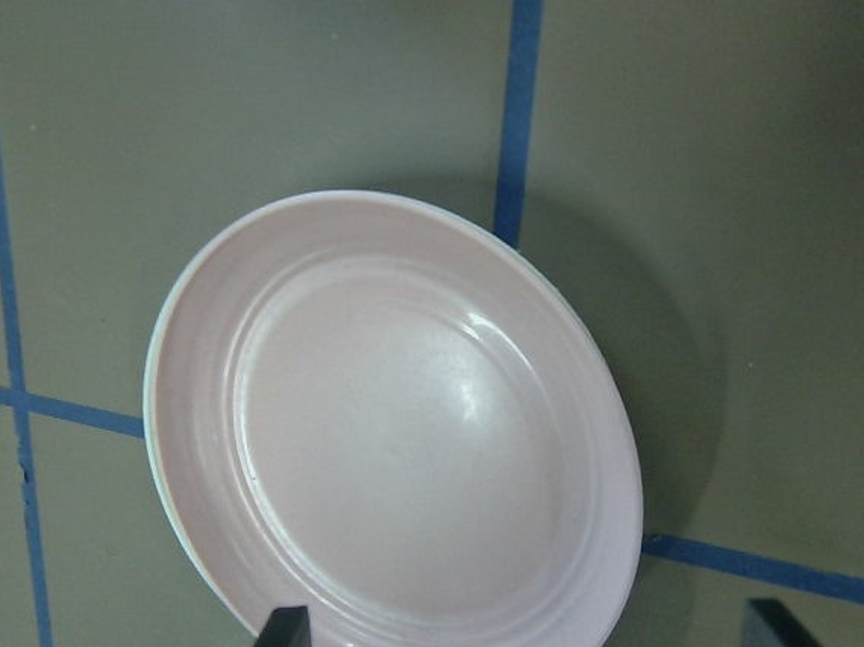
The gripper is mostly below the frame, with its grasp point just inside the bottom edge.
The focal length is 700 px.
Input: To point the jaws dead-on at the white plate at pixel (390, 440), how much should they move horizontally and vertically in the tool frame? Tell me briefly.
Output: 4.4 centimeters left and 1.4 centimeters up, roughly.
Input: What is the remaining forward travel for the fingers to reach the white plate at pixel (390, 440)? Answer in a sentence.
Output: That'd be 12.2 centimeters.
